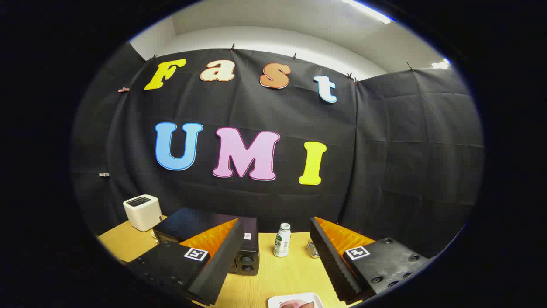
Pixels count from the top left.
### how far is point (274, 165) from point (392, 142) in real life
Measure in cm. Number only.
87.3

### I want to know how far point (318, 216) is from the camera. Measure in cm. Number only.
87.8

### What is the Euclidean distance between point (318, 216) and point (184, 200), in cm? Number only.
88.8

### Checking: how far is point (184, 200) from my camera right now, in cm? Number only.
68.8

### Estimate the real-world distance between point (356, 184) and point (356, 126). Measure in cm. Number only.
54.7

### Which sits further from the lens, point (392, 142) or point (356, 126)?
point (356, 126)

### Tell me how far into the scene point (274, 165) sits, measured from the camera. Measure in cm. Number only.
83.4

